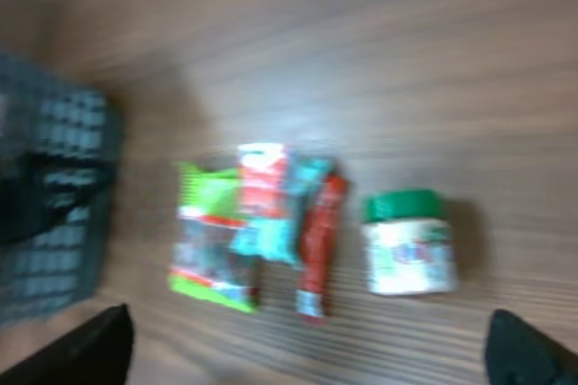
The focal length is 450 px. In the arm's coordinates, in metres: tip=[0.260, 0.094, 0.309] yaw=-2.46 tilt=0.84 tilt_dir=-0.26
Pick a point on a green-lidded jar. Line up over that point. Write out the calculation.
Green-lidded jar: at (406, 230)
Going straight down, the gripper lands at: (532, 282)
Offset right in the picture ≈ -0.080 m
Offset up in the picture ≈ 0.041 m
Picture right, in the arm's axes = (cos(yaw), sin(yaw)) = (cos(-2.46), sin(-2.46)) = (-0.777, -0.630)
Picture up, in the arm's axes = (-sin(yaw), cos(yaw)) = (0.630, -0.777)
Move = offset right × picture right + offset up × picture up = -0.080 × (-0.777, -0.630) + 0.041 × (0.630, -0.777) = (0.088, 0.019) m
Target = tip + move = (0.260, 0.094) + (0.088, 0.019) = (0.348, 0.113) m
Length of the move = √(0.088² + 0.019²) = 0.090 m
Lined up to begin with (within 0.02 m)? 0.090 ≥ 0.02, so no
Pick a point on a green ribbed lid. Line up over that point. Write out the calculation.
Green ribbed lid: at (413, 202)
Going straight down, the gripper lands at: (532, 282)
Offset right in the picture ≈ -0.074 m
Offset up in the picture ≈ 0.063 m
Picture right, in the arm's axes = (cos(yaw), sin(yaw)) = (cos(-2.46), sin(-2.46)) = (-0.777, -0.630)
Picture up, in the arm's axes = (-sin(yaw), cos(yaw)) = (0.630, -0.777)
Move = offset right × picture right + offset up × picture up = -0.074 × (-0.777, -0.630) + 0.063 × (0.630, -0.777) = (0.097, -0.002) m
Target = tip + move = (0.260, 0.094) + (0.097, -0.002) = (0.357, 0.092) m
Length of the move = √(0.097² + (-0.002)²) = 0.097 m
Lined up to begin with (within 0.02 m)? 0.097 ≥ 0.02, so no
